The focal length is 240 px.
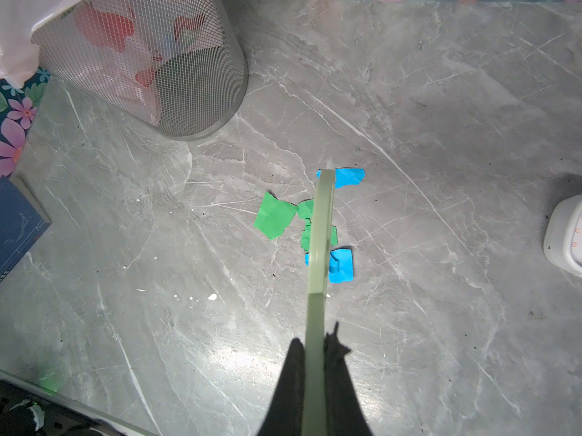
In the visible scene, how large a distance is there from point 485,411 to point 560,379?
0.09 metres

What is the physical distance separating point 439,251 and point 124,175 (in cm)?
53.4

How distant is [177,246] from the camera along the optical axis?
416mm

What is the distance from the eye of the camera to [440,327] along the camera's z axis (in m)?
0.31

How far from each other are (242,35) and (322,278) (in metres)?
0.50

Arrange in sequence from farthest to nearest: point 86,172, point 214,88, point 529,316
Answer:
point 86,172, point 214,88, point 529,316

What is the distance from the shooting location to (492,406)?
28.3 cm

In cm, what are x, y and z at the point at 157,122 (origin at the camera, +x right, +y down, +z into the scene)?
(-20.3, -13.8, 39.0)

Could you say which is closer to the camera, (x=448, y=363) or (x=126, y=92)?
(x=448, y=363)

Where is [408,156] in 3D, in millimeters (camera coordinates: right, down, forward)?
(176, -86, 352)

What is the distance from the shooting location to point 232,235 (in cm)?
39.6

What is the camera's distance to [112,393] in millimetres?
401

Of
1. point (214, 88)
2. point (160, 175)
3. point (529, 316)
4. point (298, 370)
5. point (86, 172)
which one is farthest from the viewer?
point (86, 172)

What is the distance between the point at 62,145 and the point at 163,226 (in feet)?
0.94

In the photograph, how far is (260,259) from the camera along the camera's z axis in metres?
0.38

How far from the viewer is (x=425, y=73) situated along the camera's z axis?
1.198ft

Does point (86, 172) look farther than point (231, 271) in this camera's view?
Yes

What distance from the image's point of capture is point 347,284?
34.4cm

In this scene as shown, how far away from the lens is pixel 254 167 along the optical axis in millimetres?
407

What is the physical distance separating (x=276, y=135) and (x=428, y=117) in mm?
238

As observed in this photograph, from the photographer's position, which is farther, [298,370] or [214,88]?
[214,88]

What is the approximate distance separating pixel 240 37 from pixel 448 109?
0.38 metres

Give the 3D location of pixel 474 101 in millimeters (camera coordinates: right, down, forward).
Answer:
(273, -163, 342)
